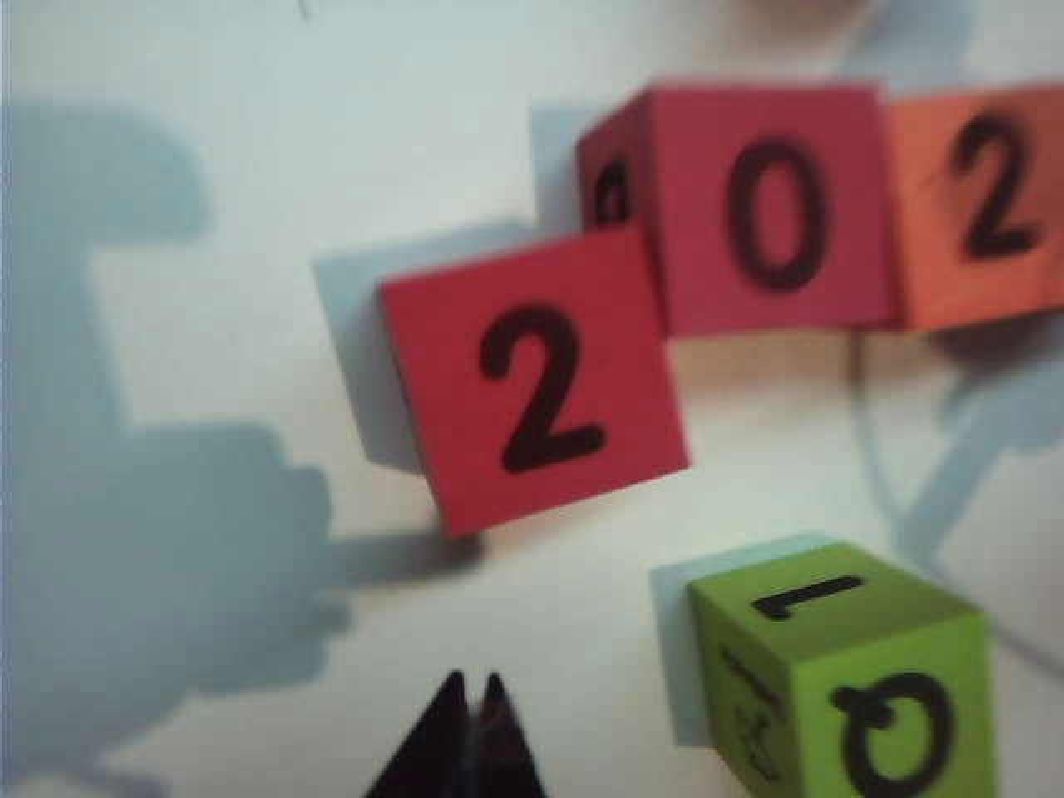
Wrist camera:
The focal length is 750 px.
Between the red cube @ (x=529, y=356) and the orange block @ (x=976, y=157), the object deeper in the scene is the orange block.
In this image, the depth of the green block @ (x=843, y=669) is roughly 16cm.
Width-wise, the red cube @ (x=529, y=356) comes in at 5cm.
